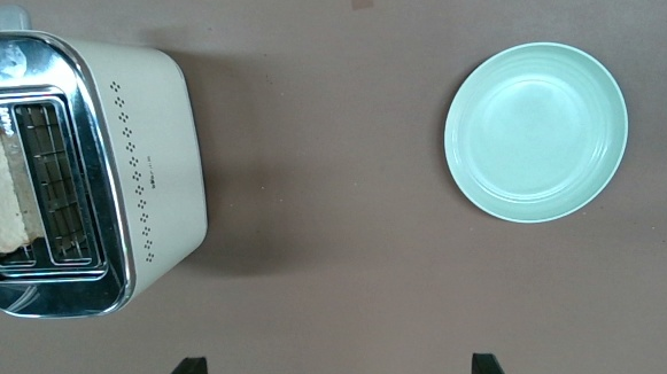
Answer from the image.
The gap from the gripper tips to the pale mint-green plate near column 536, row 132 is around 41.7 cm.
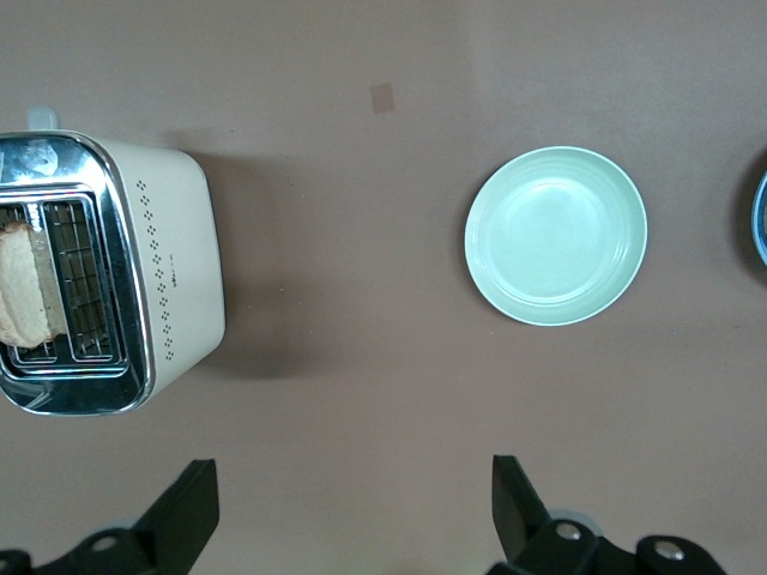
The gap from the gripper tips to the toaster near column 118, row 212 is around 32.7 cm.
